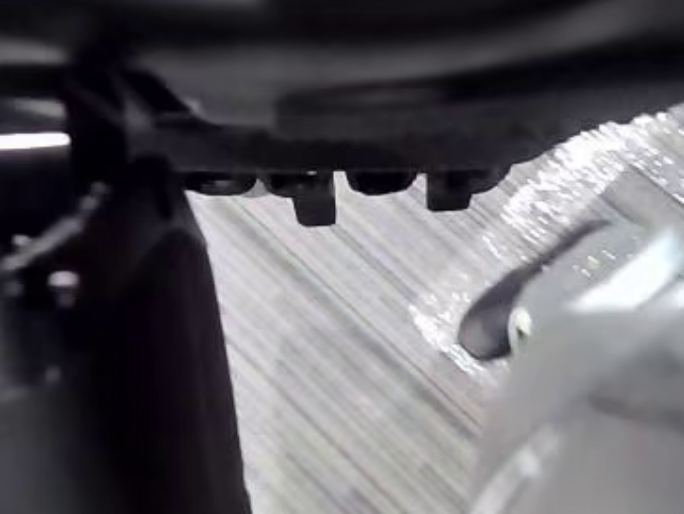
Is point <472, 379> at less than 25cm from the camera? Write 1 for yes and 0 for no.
0
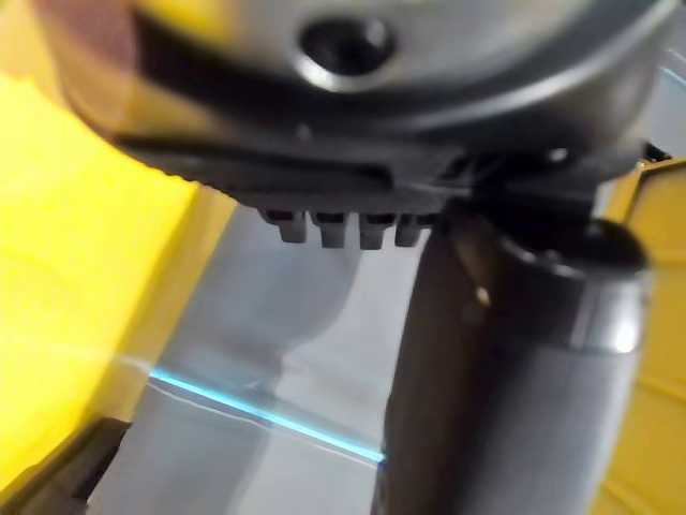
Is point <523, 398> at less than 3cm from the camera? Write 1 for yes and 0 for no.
0
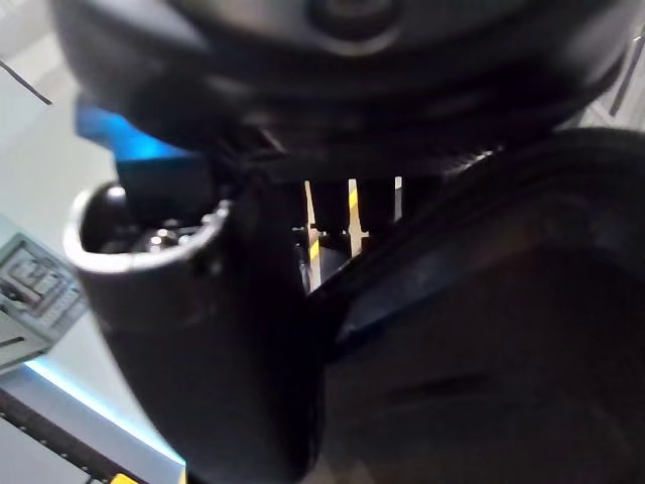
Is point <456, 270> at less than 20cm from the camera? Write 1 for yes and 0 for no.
1
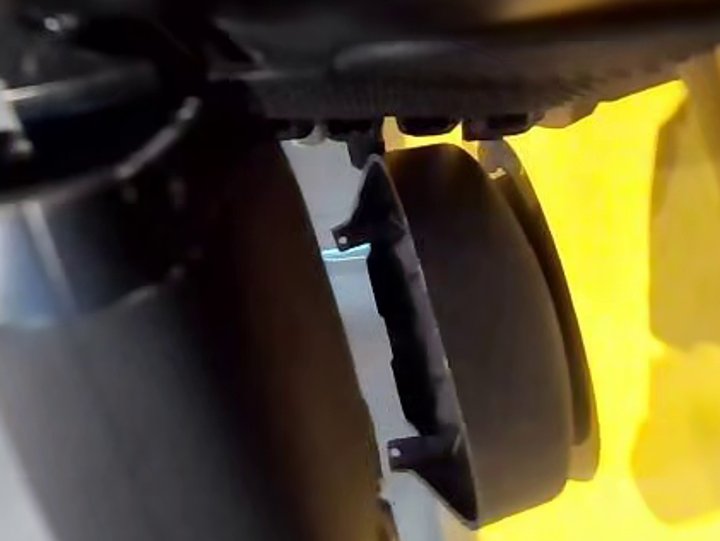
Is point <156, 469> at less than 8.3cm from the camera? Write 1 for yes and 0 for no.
1
